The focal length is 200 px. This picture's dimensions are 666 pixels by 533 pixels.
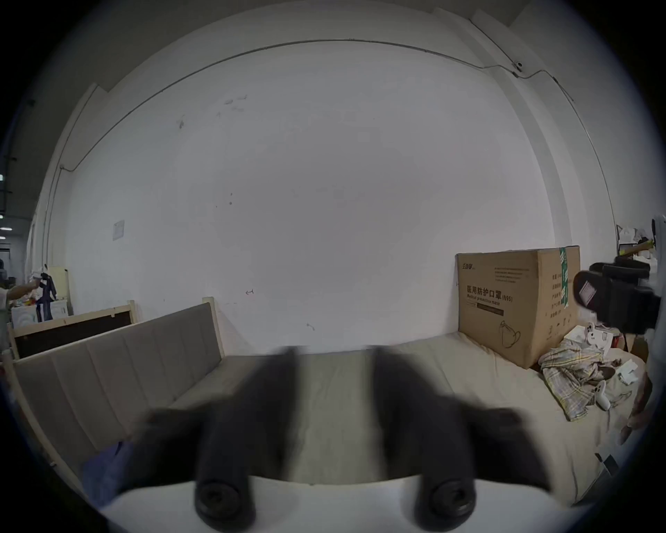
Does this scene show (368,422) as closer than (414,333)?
Yes

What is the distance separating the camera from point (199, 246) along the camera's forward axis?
1.061 metres

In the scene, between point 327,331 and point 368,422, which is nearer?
point 368,422

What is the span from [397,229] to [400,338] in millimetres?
641

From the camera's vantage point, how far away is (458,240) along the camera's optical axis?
1067 mm

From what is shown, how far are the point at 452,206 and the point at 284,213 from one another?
102.6 cm

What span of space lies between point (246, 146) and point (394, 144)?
0.948 m

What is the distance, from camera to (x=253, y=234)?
1064 millimetres

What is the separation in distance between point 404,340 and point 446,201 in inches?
35.19

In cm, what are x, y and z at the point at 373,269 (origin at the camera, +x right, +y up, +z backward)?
(22.3, -1.3, -107.2)

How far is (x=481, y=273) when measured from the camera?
854 millimetres

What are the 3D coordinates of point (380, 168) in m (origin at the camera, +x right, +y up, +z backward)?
(0.282, 0.590, -1.055)

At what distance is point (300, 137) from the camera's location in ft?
3.451

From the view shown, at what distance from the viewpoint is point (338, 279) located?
1072mm

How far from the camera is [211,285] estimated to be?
106.7 cm

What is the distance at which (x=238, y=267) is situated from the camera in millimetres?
1067

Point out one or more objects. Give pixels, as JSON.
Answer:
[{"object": "checked cloth", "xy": [573, 375]}]
